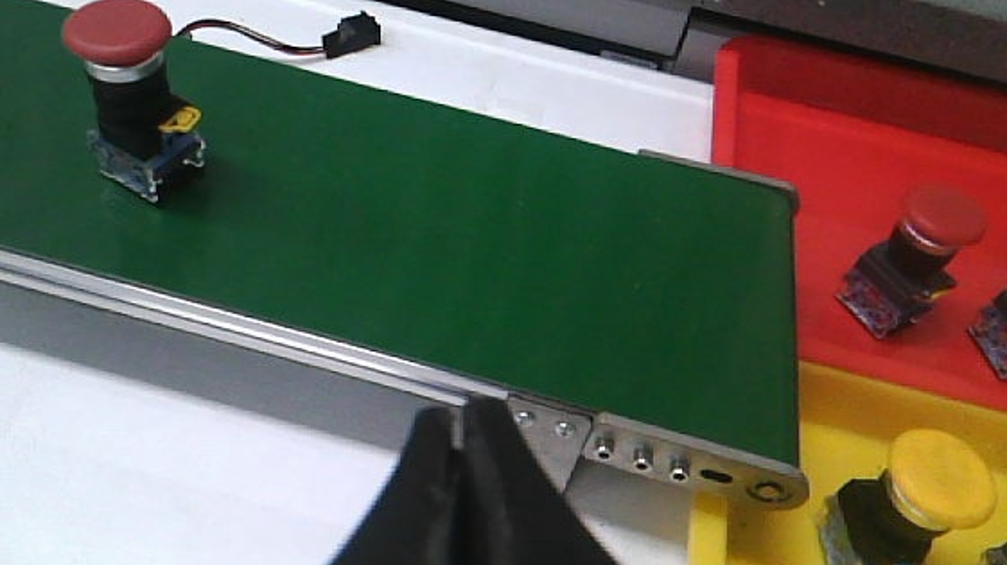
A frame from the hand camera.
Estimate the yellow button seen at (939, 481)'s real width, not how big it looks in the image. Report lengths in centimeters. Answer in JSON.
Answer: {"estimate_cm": 3.6}
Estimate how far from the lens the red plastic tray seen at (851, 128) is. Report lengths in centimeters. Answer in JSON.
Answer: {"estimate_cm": 57.0}
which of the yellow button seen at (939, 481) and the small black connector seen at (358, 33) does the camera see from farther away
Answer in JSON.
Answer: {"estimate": "small black connector"}
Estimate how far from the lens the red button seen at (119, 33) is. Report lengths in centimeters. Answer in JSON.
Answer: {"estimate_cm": 31.9}
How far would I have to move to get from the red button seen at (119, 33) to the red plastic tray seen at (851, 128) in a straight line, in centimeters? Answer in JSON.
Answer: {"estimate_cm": 45.1}
